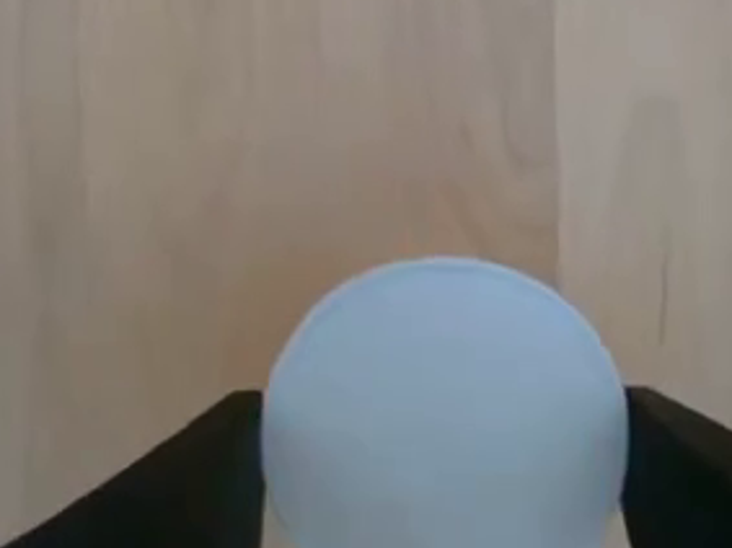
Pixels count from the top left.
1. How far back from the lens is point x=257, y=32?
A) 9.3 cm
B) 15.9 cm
B
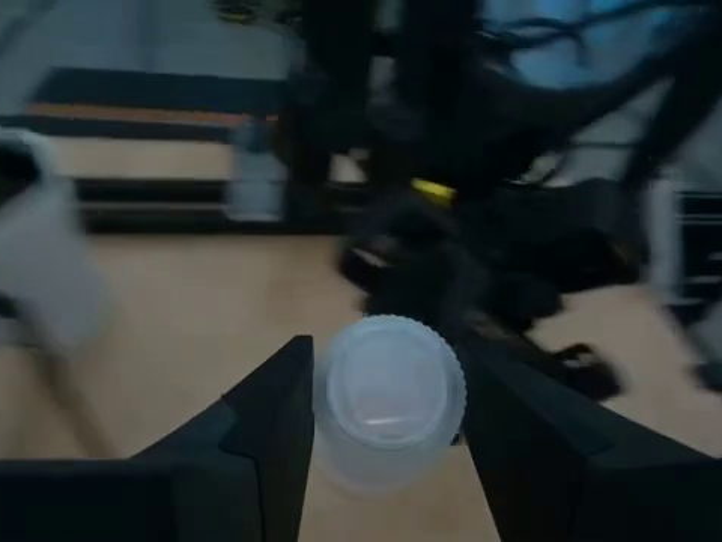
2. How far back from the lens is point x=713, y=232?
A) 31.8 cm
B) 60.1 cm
B
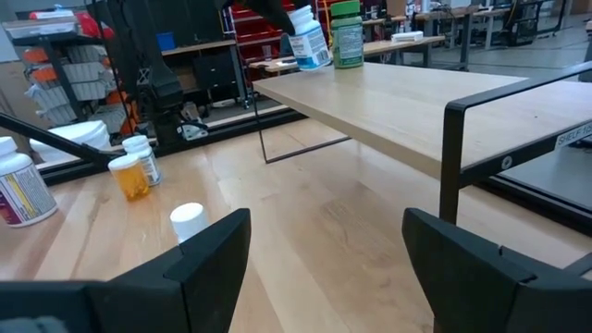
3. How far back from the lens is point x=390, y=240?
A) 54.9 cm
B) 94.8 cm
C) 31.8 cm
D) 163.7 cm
C
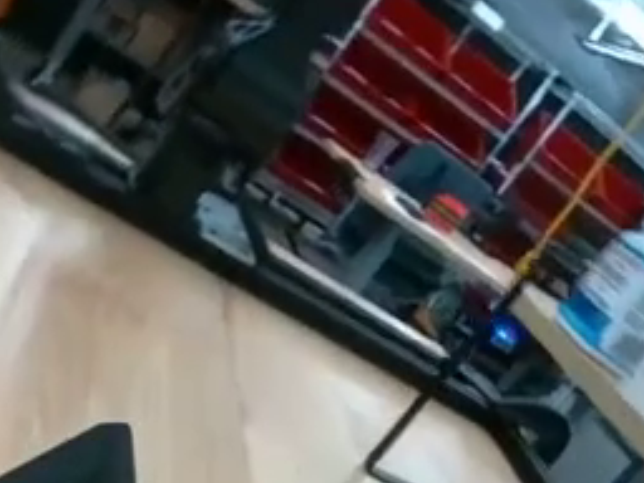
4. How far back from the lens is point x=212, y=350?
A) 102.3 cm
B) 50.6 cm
B
